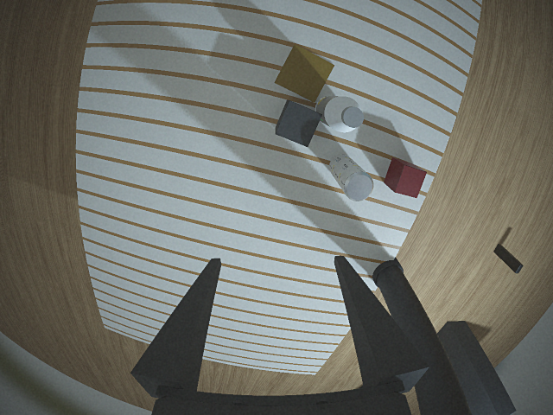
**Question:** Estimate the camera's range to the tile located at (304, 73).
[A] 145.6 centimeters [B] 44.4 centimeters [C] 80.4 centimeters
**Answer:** [B]

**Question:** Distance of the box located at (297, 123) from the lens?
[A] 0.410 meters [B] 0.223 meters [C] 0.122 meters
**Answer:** [A]

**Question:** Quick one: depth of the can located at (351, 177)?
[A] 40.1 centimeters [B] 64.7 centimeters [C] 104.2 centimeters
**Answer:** [A]

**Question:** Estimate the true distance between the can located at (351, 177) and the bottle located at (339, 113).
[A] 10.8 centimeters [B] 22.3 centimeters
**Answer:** [A]

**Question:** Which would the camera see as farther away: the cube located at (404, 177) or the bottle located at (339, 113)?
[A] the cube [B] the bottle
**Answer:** [A]

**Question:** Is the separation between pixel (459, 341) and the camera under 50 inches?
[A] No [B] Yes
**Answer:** [A]

